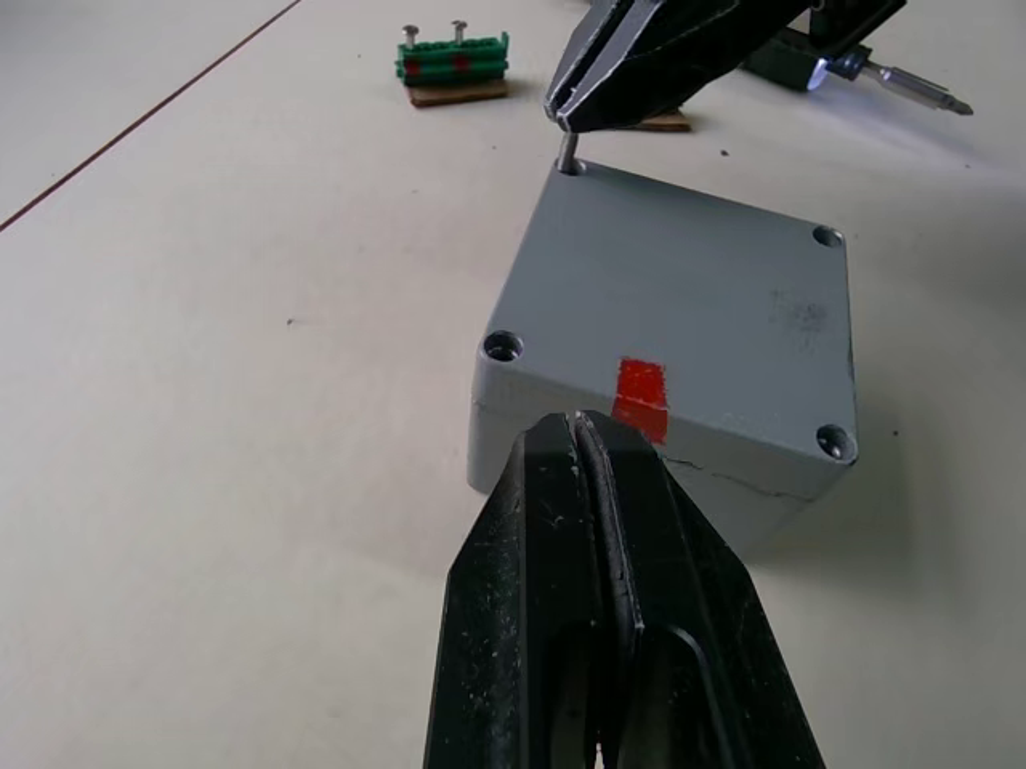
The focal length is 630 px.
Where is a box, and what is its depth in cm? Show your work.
Location: (674, 345)
Edges: (491, 317), (856, 403)
Size in the image = √((856 − 491)² + (403 − 317)²) = 375 px
Actual size ≈ 7.7 cm
Distance = focal length × actual size ÷ size in the image = 630 × 7.7 ÷ 375 = 12.9 cm
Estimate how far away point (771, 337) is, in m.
0.135
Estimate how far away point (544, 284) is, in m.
0.136
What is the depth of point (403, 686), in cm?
14.2
